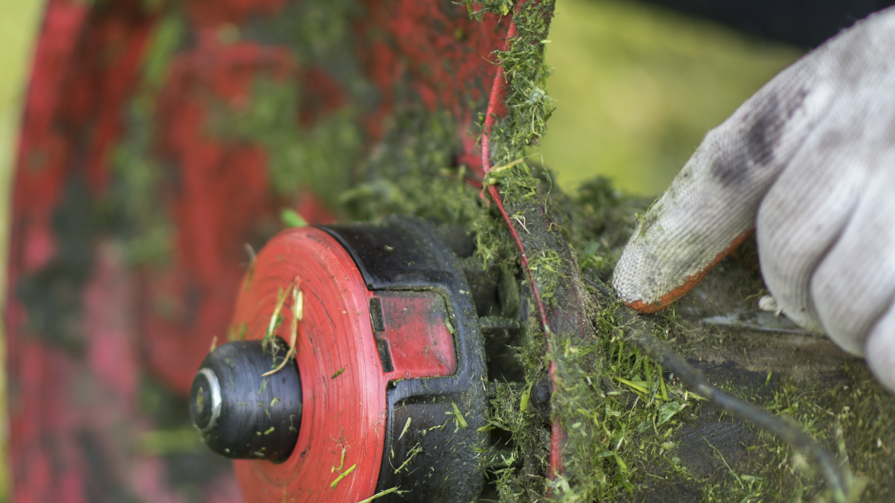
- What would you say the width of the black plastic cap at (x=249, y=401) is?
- 3.6 cm
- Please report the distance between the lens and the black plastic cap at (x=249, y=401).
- 48.9 cm
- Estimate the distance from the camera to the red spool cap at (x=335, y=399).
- 48.0 cm
